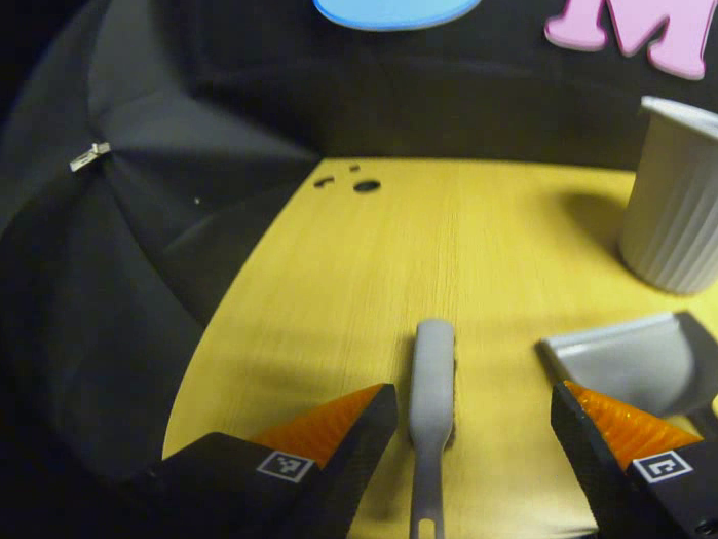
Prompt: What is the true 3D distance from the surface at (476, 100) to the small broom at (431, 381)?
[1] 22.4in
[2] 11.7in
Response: [1]

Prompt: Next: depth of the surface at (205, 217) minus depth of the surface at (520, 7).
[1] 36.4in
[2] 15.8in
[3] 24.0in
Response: [2]

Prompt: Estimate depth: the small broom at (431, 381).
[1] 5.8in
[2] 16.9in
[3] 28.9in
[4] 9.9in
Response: [4]

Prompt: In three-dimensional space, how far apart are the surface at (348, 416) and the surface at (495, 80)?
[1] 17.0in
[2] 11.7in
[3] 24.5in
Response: [3]

